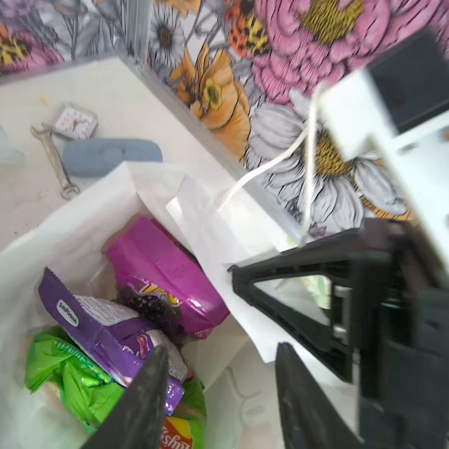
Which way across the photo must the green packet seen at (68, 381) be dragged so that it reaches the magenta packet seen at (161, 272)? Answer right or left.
Right

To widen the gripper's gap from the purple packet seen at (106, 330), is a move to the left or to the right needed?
Right

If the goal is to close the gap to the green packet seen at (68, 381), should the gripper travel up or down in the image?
Down

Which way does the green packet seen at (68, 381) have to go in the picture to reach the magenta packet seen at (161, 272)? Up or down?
Up

